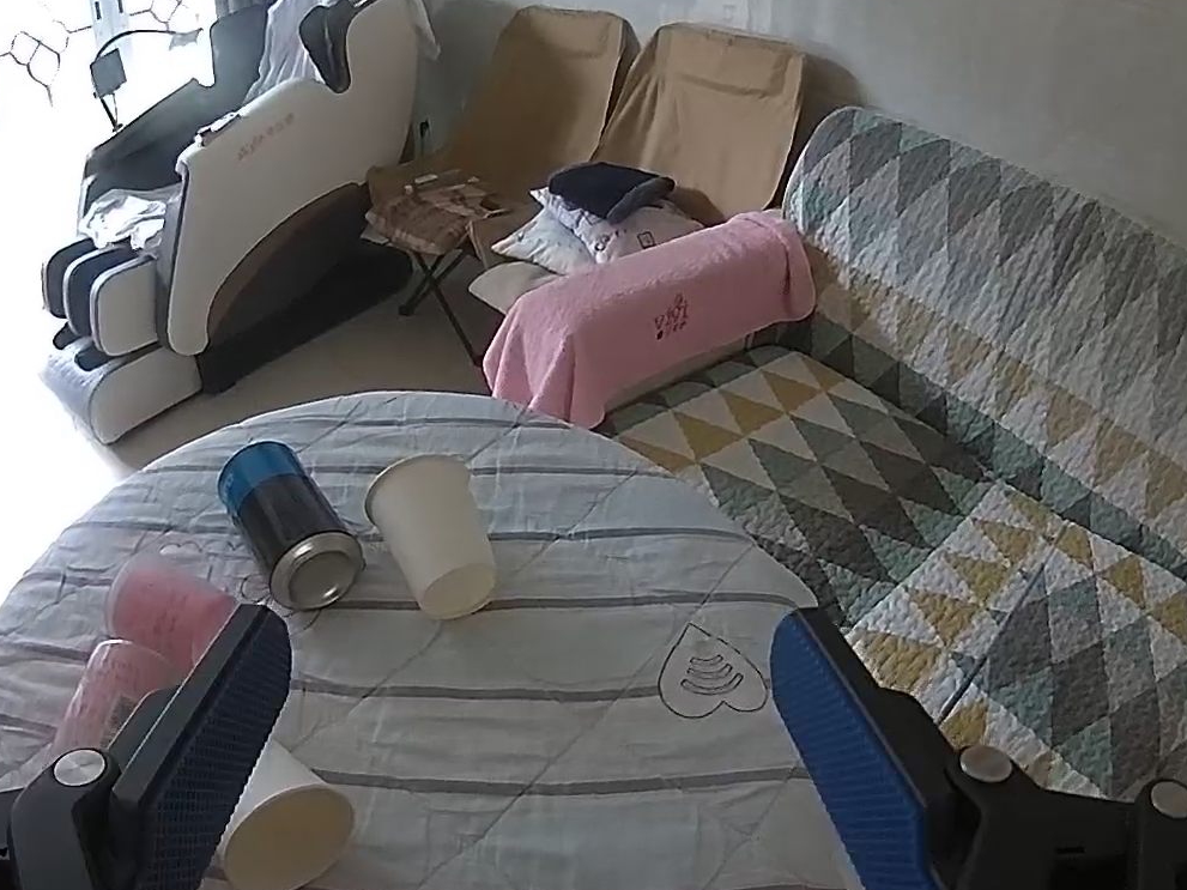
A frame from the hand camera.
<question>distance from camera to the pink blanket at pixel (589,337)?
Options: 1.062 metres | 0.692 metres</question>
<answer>1.062 metres</answer>
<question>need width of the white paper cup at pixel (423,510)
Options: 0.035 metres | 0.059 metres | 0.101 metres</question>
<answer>0.059 metres</answer>
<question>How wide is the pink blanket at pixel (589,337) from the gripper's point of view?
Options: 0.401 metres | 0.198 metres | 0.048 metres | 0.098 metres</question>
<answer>0.198 metres</answer>
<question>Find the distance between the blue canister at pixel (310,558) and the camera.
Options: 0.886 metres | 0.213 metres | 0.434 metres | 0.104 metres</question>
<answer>0.434 metres</answer>
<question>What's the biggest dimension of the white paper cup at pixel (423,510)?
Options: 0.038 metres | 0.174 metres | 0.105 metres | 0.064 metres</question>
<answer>0.105 metres</answer>
